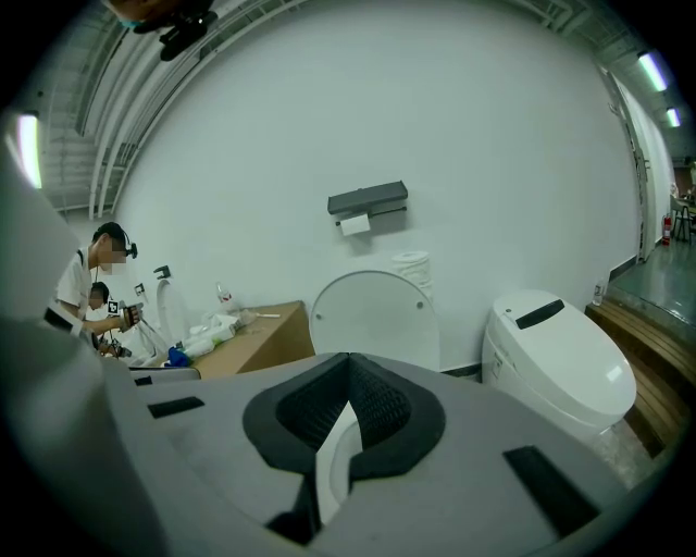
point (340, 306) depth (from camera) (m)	0.443
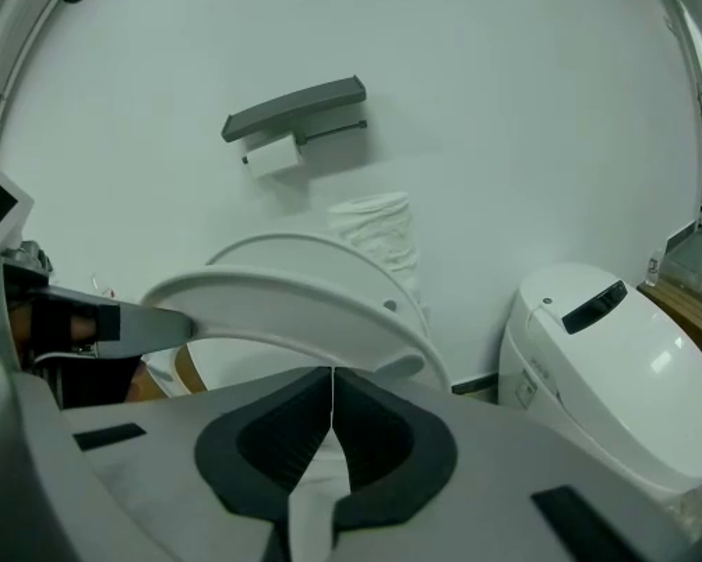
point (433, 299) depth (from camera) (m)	0.586
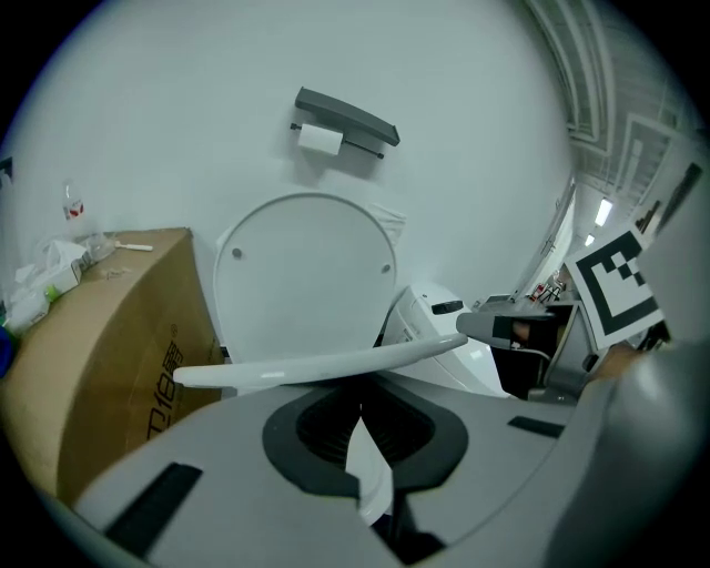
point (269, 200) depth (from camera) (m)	0.212
